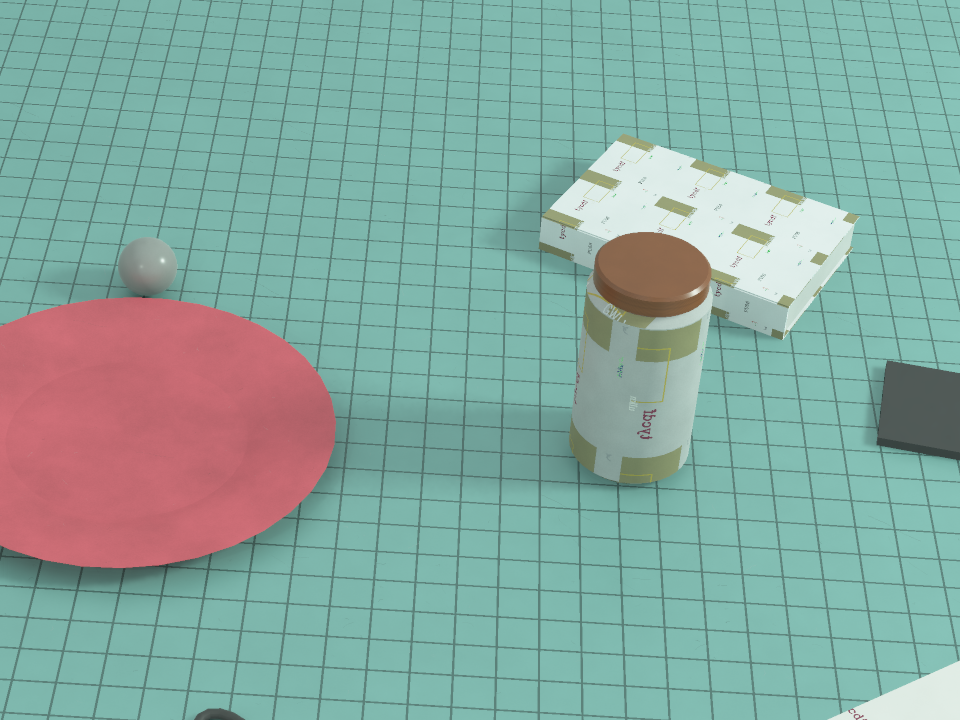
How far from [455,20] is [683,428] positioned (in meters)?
0.57

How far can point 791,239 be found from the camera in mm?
1628

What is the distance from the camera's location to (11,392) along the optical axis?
1.48 m

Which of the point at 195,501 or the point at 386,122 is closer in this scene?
the point at 195,501

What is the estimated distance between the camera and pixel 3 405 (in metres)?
1.47

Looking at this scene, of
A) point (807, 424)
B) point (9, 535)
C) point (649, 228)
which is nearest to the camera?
point (9, 535)

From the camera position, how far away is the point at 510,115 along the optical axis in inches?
70.22

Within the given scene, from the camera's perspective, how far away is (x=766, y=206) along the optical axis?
5.442ft

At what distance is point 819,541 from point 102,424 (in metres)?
0.45

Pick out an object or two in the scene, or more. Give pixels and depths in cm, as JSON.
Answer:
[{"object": "plate", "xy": [152, 431], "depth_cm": 146.0}, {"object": "ball", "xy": [147, 266], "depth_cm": 154.9}]

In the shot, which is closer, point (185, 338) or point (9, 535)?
point (9, 535)

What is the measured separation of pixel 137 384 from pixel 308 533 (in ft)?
0.57

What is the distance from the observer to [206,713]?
4.185 ft

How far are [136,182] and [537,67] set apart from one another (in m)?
0.35

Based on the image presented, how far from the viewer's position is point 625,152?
170.2 cm

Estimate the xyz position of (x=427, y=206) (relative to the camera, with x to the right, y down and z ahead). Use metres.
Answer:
(-0.038, -0.111, 1.681)

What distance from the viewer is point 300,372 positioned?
150.0 centimetres

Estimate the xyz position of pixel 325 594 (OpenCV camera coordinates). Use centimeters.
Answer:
(-9.1, 13.8, 136.2)
